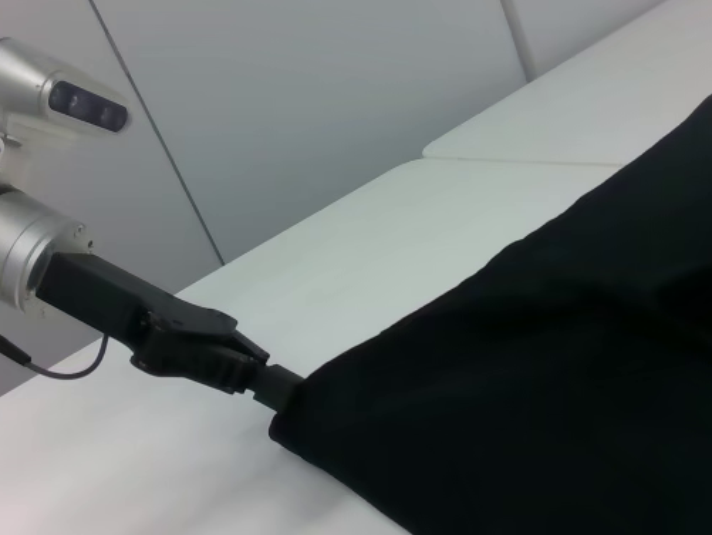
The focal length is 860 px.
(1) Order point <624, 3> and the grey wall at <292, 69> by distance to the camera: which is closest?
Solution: grey wall at <292, 69>
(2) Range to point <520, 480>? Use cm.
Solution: 36.1
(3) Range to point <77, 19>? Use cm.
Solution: 76.2
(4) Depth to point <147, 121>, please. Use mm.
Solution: 809
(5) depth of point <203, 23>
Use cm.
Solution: 80.9
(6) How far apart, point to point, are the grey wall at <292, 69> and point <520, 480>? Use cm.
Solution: 58.7
